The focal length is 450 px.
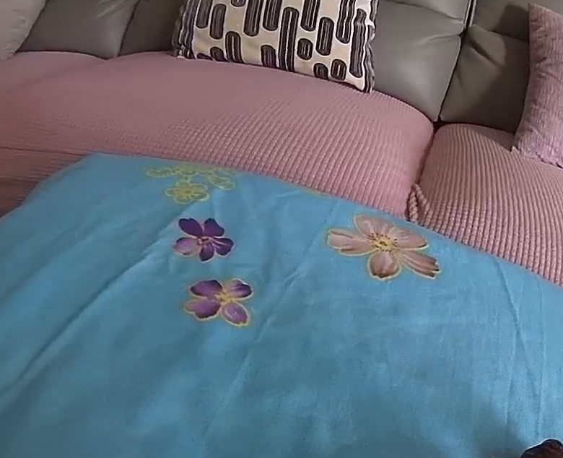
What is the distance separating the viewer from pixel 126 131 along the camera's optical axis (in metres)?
0.52

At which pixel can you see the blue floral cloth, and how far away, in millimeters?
[283, 362], 230 millimeters

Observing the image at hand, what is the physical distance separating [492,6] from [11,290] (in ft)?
3.48

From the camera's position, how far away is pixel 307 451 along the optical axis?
187 mm

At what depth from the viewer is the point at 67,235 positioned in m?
0.29

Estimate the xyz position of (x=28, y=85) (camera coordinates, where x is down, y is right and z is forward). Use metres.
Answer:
(-0.294, -0.452, 0.695)

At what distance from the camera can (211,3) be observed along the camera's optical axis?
2.532 feet

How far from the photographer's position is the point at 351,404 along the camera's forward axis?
213mm

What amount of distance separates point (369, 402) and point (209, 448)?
0.289 ft

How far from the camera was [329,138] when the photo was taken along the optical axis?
0.54 m

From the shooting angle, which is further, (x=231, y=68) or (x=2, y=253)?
(x=231, y=68)

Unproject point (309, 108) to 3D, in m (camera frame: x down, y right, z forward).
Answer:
(-0.174, 0.038, 0.618)

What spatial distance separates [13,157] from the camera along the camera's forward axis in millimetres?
547

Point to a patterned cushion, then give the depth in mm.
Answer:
(283, 0), 748 mm

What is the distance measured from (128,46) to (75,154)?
664 mm

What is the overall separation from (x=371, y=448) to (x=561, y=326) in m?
0.21

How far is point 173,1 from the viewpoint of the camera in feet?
3.28

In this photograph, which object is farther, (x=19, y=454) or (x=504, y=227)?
(x=504, y=227)

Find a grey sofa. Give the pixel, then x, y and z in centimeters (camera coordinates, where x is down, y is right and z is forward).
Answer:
(427, 22), at (-47.1, 30.3, 86.1)

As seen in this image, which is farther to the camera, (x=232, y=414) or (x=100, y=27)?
(x=100, y=27)
